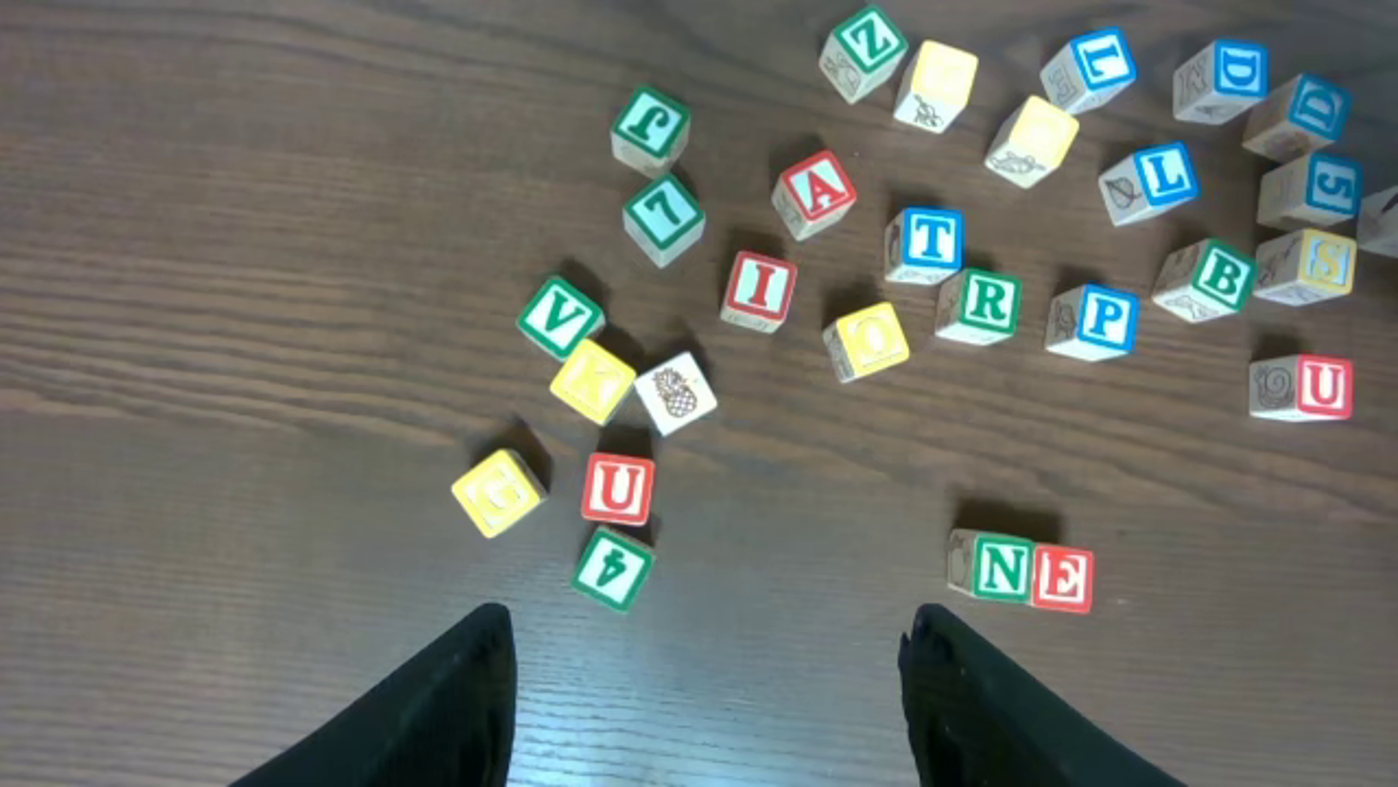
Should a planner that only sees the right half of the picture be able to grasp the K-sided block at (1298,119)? yes
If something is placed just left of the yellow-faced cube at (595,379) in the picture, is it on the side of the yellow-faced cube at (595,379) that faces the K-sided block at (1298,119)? no
